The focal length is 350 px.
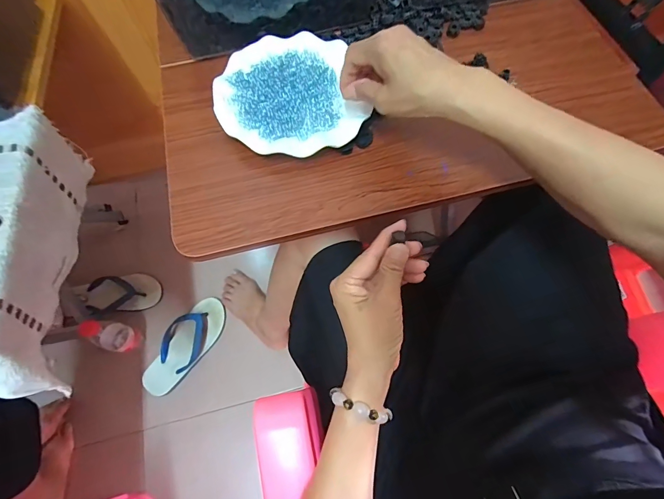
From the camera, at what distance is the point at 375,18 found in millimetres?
468

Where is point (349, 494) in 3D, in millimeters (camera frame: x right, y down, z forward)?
(13, 187, 268)

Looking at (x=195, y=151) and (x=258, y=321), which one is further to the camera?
(x=258, y=321)

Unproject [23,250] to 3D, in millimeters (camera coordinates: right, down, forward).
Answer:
(-359, 1, 408)

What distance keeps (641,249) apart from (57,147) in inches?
27.27

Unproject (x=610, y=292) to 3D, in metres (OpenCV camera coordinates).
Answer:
(0.340, 0.052, 0.429)

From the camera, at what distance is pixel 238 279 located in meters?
0.847

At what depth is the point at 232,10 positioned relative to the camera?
16.36 inches

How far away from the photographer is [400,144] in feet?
1.315

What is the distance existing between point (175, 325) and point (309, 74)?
2.061 ft

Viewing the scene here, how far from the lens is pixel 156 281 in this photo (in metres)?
0.861

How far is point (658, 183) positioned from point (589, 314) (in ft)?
0.689

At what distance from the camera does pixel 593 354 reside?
0.407 m

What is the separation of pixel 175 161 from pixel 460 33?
0.404 meters

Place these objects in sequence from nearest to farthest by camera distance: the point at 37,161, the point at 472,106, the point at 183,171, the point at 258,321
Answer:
the point at 472,106
the point at 183,171
the point at 37,161
the point at 258,321

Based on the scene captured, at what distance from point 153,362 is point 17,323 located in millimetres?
423

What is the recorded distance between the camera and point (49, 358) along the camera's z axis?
0.799m

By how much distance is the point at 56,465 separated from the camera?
27.20 inches

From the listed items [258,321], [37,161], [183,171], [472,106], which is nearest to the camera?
[472,106]

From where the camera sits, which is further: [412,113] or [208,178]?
[208,178]

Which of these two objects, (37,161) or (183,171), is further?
(37,161)

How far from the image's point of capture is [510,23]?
0.460 metres

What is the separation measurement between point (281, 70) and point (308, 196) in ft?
0.526
